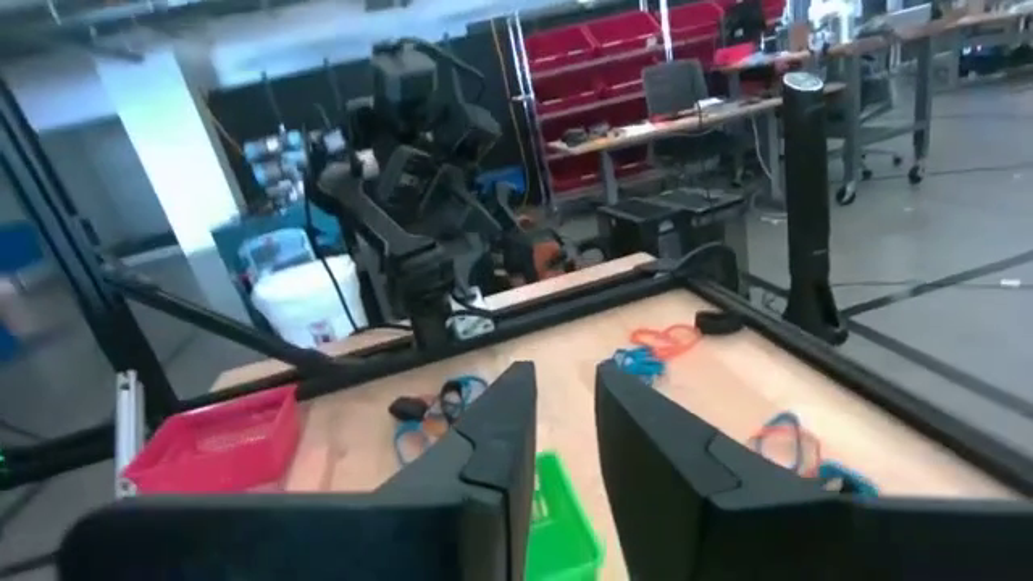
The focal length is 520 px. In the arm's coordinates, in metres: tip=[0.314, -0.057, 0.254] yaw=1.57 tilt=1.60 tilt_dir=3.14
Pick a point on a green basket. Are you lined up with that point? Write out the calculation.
Green basket: at (565, 549)
Going straight down, the gripper lands: below the picture
Offset right in the picture ≈ -0.035 m
Offset up in the picture ≈ 0.189 m
Picture right, in the arm's axes = (cos(yaw), sin(yaw)) = (cos(1.57), sin(1.57)) = (0.001, 1.000)
Picture up, in the arm's axes = (-sin(yaw), cos(yaw)) = (-1.000, 0.001)
Move = offset right × picture right + offset up × picture up = -0.035 × (0.001, 1.000) + 0.189 × (-1.000, 0.001) = (-0.189, -0.035) m
Target = tip + move = (0.314, -0.057) + (-0.189, -0.035) = (0.125, -0.092) m
Length of the move = √((-0.189)² + (-0.035)²) = 0.192 m
Lined up (within 0.02 m)? 0.192 ≥ 0.02, so no
